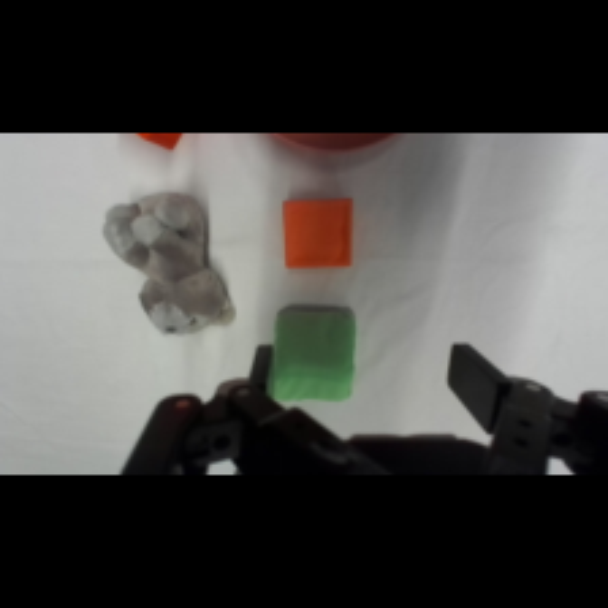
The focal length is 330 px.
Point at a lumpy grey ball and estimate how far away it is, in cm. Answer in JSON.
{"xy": [169, 261], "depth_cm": 28.1}
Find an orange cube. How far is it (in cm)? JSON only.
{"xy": [318, 232], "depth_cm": 27.0}
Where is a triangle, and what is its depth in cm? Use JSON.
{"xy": [316, 354], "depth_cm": 31.4}
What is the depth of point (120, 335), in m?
0.356
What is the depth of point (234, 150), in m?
0.304
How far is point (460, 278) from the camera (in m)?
0.328
